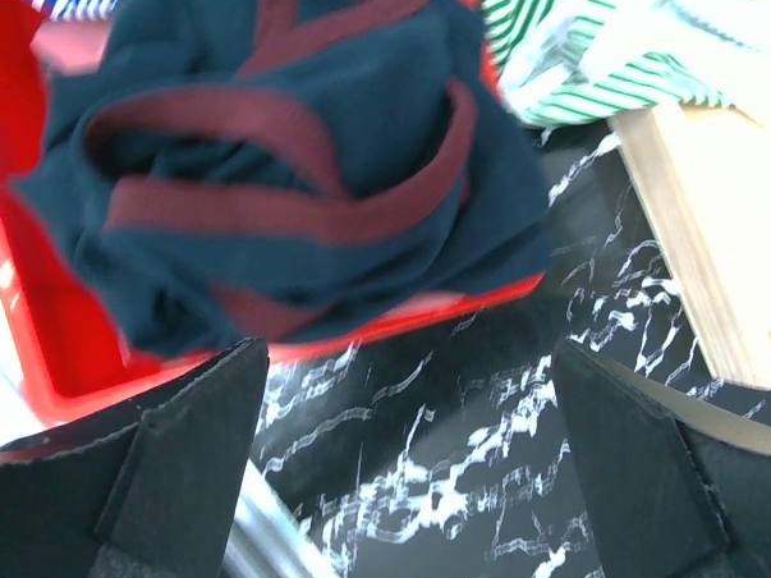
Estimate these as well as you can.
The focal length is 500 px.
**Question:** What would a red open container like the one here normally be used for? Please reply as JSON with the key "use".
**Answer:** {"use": "holding or storing items"}

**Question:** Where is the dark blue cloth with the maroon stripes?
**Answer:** It is in the red container, draped over its edge.

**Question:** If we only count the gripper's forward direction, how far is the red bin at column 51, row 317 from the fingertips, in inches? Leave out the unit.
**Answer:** 3.2

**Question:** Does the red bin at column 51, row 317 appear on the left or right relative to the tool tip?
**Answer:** left

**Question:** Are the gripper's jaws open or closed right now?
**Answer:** The gripper is open, with a wide gap between its two jaws.

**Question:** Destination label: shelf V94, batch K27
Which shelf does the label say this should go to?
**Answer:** The label says it should go to shelf V94.

